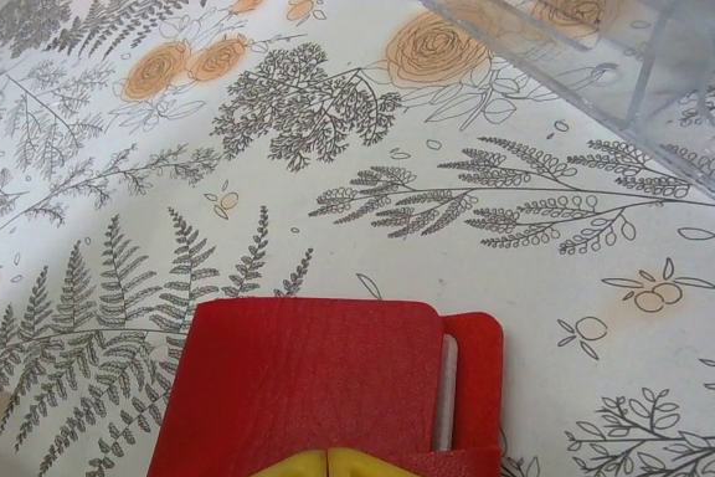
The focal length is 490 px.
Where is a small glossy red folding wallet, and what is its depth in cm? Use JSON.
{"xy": [283, 378], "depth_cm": 10.6}
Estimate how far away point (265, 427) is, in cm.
10.4
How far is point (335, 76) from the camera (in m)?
0.160
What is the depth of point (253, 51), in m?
0.185
